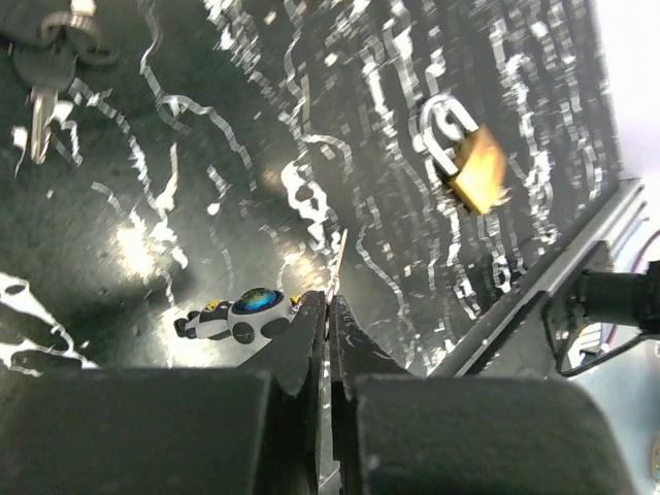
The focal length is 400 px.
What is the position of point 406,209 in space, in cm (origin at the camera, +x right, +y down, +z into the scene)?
(6.0, -3.3, 32.0)

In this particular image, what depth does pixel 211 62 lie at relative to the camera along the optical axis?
0.735 ft

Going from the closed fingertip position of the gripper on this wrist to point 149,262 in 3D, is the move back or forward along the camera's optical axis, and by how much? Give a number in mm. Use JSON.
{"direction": "forward", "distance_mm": 54}

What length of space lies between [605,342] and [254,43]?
589mm

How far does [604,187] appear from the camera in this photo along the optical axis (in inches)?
22.52

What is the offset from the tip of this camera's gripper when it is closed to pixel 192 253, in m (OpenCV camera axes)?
(-0.073, -0.018, 0.068)

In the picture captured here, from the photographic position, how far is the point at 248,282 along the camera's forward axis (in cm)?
23.7

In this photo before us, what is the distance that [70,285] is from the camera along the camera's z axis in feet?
0.600

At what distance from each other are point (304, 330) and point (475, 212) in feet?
1.002

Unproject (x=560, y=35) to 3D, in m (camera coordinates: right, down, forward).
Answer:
(0.282, -0.266, 0.490)

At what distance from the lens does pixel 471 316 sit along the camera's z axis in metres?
0.372

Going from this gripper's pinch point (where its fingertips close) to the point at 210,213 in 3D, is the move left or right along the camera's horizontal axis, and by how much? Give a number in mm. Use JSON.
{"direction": "left", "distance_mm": 65}

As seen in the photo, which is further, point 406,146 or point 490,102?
point 490,102

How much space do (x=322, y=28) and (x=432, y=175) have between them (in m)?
0.144

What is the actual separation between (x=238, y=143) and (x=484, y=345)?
1.005 feet

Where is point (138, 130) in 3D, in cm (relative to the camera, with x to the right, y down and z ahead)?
(-9.7, -6.1, 20.1)

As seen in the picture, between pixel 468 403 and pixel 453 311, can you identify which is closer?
pixel 468 403

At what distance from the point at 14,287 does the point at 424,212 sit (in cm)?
27.2

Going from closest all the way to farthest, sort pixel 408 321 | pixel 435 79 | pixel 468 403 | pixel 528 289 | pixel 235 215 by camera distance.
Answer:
pixel 468 403
pixel 235 215
pixel 408 321
pixel 435 79
pixel 528 289

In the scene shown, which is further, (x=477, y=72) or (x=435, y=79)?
(x=477, y=72)

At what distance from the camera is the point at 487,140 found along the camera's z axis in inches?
14.21

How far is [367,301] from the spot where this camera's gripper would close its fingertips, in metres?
0.149

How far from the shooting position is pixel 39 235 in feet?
0.577

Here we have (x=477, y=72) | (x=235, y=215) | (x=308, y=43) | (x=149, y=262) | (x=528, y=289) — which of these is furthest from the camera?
(x=528, y=289)

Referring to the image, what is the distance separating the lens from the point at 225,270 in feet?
0.749

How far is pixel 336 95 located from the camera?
0.278 m

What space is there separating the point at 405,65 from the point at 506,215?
0.188m
